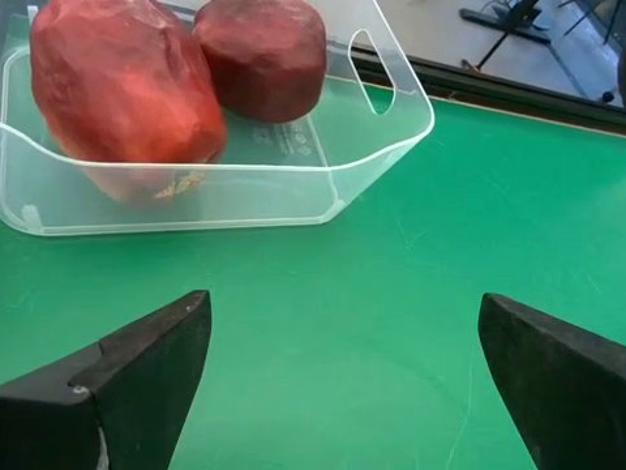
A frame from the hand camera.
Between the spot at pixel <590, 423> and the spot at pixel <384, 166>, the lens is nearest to the spot at pixel <590, 423>.
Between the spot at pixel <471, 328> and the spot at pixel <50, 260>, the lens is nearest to the spot at pixel <50, 260>.
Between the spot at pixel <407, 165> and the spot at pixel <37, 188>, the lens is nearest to the spot at pixel <37, 188>.
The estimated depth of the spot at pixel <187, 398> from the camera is 3.7 inches.
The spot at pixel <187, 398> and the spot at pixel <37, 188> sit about 4.2 inches from each other.
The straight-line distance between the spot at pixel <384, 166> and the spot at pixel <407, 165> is 4.3 inches.
